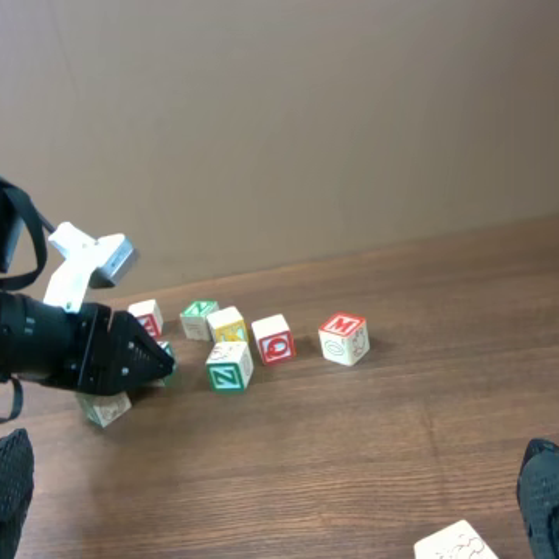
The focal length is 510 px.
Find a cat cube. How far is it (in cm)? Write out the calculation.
Pixel: (345, 342)
Endpoints: (343, 314), (343, 364)
Size in the image = 364 - 314 = 50 px
True size ≈ 4.3 cm
Distance from the camera = focal length × true size / size in the image = 510 × 4.3 / 50 = 43.9 cm
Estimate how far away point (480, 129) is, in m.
0.57
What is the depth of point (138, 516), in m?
0.33
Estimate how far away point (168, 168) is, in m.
0.59
